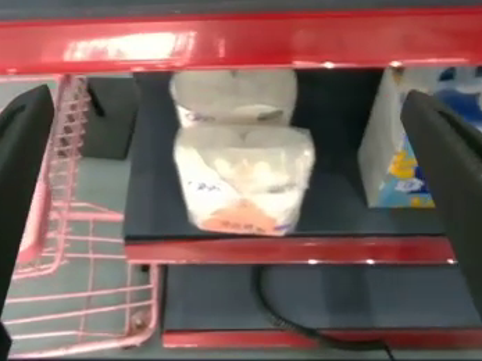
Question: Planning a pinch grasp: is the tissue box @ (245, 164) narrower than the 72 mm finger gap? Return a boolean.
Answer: false

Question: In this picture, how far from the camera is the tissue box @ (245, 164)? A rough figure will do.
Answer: From the look of it, the tissue box @ (245, 164) is 558 mm from the camera.

